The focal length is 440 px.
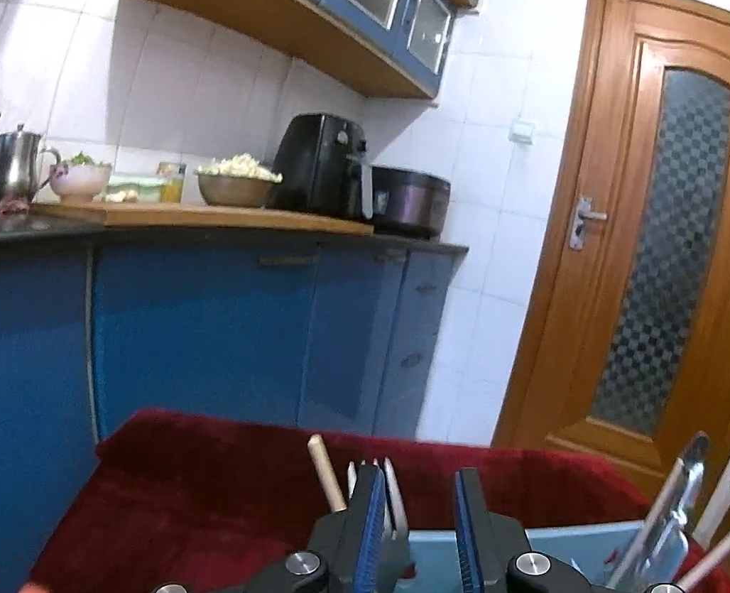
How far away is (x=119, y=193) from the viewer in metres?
0.715

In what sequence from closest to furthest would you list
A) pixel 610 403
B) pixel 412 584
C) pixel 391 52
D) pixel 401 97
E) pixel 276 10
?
pixel 412 584
pixel 276 10
pixel 391 52
pixel 610 403
pixel 401 97

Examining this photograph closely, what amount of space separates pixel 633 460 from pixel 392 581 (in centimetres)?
145.9

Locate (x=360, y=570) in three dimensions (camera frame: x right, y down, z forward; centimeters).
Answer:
(-0.2, 5.3, 7.3)

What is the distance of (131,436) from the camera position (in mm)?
375

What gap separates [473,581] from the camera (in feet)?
0.219

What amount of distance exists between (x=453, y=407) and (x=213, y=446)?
1296 mm

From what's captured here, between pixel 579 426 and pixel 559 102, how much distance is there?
1131mm

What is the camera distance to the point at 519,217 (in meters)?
1.406

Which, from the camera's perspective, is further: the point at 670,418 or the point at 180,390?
the point at 670,418

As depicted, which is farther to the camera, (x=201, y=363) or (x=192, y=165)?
(x=192, y=165)

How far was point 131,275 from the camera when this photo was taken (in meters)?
0.509

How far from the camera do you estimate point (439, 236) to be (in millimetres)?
1479

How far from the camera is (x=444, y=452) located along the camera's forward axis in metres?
0.454

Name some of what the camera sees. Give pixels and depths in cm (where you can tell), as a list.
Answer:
- red cloth (184, 518): 28.3 cm
- wooden stick (324, 476): 16.1 cm
- light-blue utensil caddy (432, 561): 17.2 cm
- fork (396, 552)
- metal spoon (692, 472): 17.6 cm

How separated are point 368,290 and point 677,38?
1389 mm

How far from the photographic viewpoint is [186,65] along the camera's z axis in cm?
96.9

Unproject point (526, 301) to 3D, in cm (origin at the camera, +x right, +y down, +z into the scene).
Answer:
(54.1, 0.8, 141.2)
